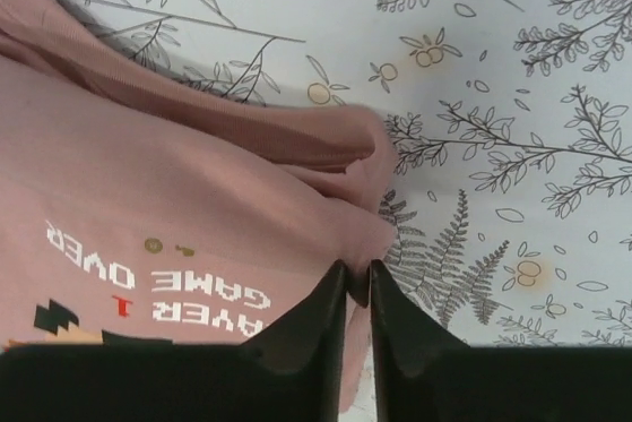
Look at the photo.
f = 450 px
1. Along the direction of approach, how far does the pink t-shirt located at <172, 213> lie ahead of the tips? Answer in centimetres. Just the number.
2.0
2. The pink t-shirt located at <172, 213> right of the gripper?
No.
